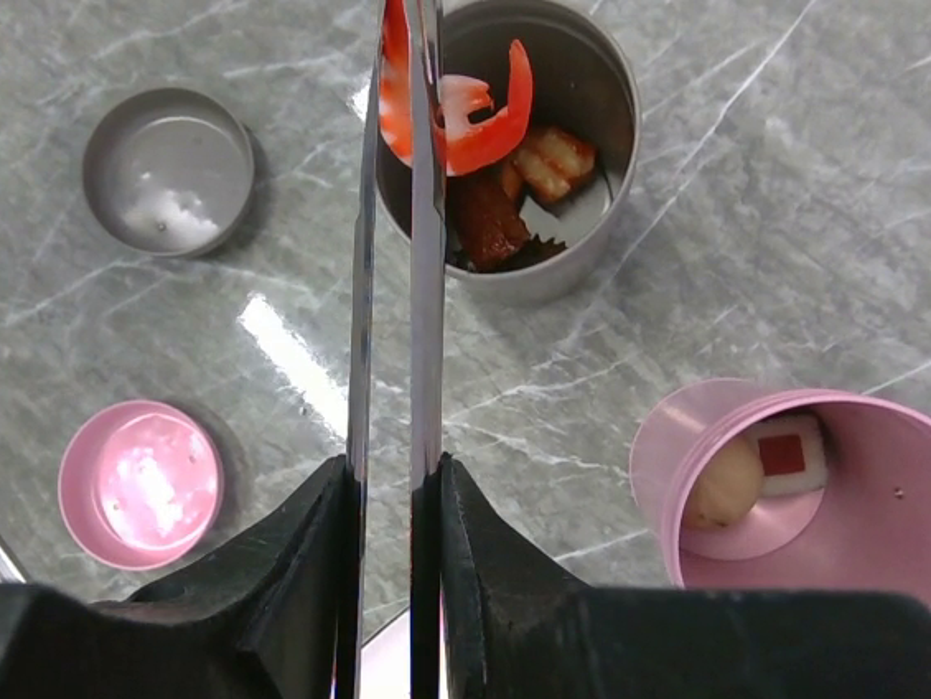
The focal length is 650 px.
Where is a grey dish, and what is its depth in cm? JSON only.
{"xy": [167, 164], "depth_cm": 43.9}
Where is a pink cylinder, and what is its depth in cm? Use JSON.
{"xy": [859, 534], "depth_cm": 30.7}
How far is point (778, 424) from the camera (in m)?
0.339
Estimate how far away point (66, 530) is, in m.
0.481
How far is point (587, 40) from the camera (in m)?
0.248
